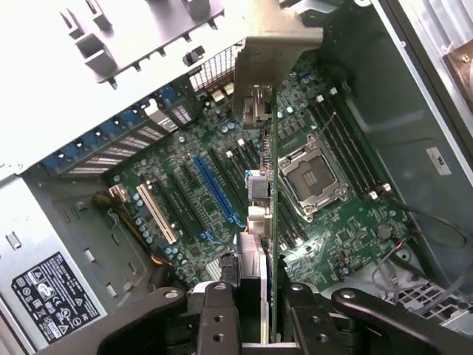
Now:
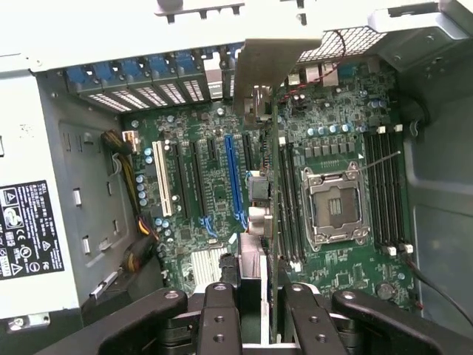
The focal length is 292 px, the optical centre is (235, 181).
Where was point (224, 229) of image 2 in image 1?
[225, 235]
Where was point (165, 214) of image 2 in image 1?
[171, 242]
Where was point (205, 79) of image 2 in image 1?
[152, 122]
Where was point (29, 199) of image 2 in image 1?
[53, 270]
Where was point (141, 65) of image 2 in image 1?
[98, 133]
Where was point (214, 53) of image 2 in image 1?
[150, 100]
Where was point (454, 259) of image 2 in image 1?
[421, 181]
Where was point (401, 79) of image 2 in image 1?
[320, 50]
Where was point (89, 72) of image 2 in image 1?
[61, 155]
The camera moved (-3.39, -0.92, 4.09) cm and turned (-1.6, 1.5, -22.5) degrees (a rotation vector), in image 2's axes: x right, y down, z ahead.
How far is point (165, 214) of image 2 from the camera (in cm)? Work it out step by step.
Same point in image 1: (171, 242)
Lens distortion: small
With the camera's turn undone = (171, 242) rotated by (1.6, -1.5, 22.5) degrees = (146, 204)
Parallax in x = 146 - 165 = -19 px
Pixels from centre = 146 - 235 = -89 px
Depth = (focal length · move right - pixels from centre · move ahead) / parallax = (292 · (-3.39) - (-89) · 4.09) / (-19) = (-989.88 - (-364.01)) / (-19) = -625.87 / (-19) = 32.9 cm
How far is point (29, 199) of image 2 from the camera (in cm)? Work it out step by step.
Same point in image 1: (53, 270)
Lens distortion: small
With the camera's turn undone = (53, 270) rotated by (1.6, -1.5, 22.5) degrees = (24, 184)
Parallax in y = 184 - 199 = -15 px
Pixels from centre = 184 - 181 = 3 px
Depth = (focal length · move down - pixels from centre · move ahead) / parallax = (292 · (-0.92) - 3 · 4.09) / (-15) = (-268.64 - 12.27) / (-15) = -280.91 / (-15) = 18.7 cm
